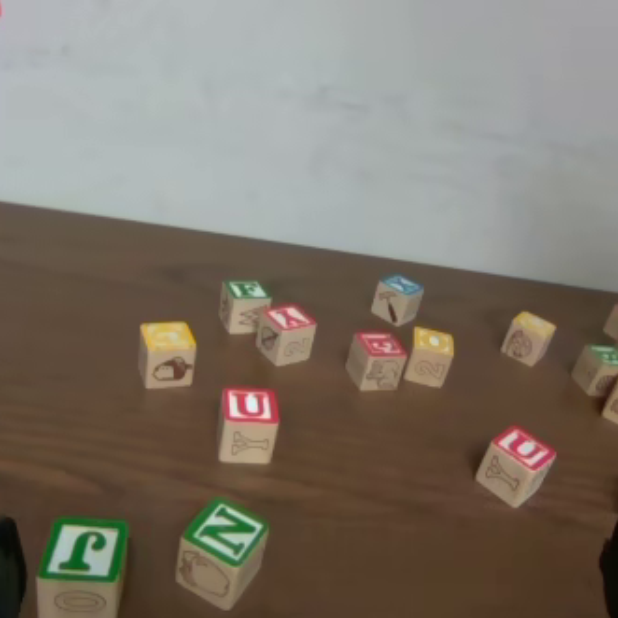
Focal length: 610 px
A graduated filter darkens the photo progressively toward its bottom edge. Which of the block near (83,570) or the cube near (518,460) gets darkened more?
the block
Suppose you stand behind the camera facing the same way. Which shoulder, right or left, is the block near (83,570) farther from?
right
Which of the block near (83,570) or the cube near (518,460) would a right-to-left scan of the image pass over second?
the block
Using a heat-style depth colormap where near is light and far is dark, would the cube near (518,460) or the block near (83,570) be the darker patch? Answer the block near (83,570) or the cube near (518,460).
the cube
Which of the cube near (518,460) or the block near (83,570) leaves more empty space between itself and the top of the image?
the block
